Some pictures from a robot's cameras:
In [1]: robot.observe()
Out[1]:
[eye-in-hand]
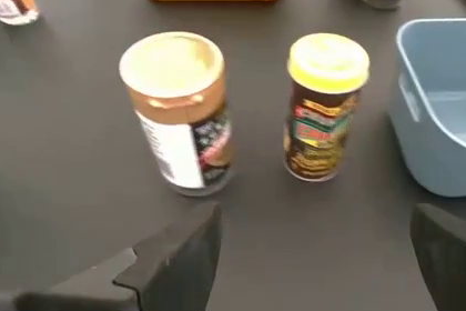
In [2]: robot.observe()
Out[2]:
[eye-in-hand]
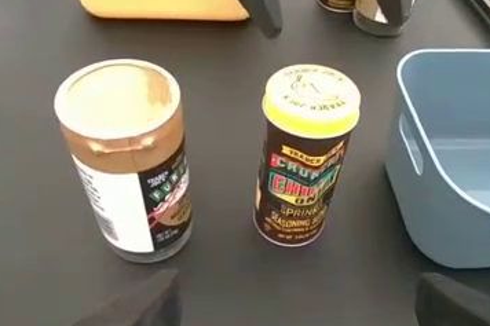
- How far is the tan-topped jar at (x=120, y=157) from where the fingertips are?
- 12.6 centimeters
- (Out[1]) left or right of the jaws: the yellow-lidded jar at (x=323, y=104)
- right
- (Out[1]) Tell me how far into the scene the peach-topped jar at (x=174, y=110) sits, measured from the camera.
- 20.1 centimeters
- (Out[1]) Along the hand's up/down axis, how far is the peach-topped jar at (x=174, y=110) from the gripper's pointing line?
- 0.9 centimeters up
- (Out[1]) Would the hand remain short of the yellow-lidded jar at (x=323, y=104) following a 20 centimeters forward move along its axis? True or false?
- false
